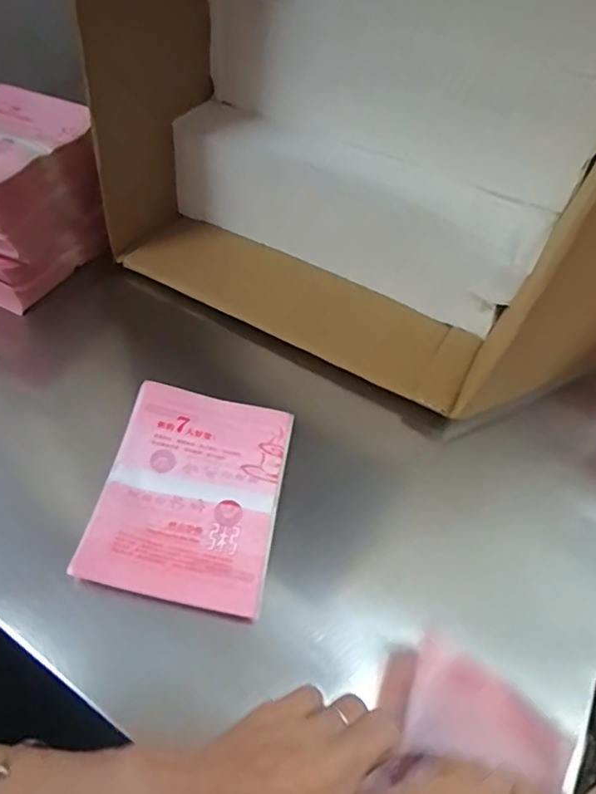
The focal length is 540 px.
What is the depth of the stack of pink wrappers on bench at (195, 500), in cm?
39.0
